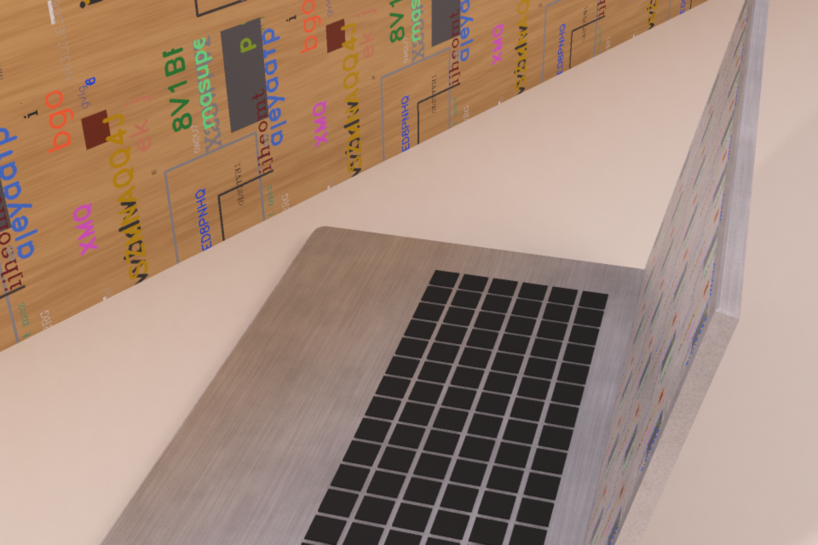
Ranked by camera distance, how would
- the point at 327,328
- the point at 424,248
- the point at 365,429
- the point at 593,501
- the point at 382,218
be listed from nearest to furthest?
1. the point at 593,501
2. the point at 365,429
3. the point at 327,328
4. the point at 424,248
5. the point at 382,218

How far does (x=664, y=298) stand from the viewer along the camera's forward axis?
0.555 meters

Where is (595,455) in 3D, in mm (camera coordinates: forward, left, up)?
(617, -96, -95)

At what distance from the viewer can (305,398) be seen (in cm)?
66.0

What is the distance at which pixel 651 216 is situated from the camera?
0.844 meters

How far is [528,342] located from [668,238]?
10.7cm

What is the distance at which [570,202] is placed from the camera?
33.97 inches

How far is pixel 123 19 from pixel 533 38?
1.358 ft

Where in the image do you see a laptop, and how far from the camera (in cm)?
[470, 377], 67.1 cm

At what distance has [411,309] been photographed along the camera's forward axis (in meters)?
0.731

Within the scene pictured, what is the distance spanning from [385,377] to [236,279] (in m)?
0.159

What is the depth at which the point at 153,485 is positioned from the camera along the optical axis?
23.74 inches

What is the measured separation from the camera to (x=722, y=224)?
0.426 m

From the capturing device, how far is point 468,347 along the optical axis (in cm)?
69.7

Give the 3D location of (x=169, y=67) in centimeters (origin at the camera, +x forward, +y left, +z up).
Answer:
(73.5, 14.8, 12.6)

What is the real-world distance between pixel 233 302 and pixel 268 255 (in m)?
0.059

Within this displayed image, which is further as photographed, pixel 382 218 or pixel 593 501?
pixel 382 218
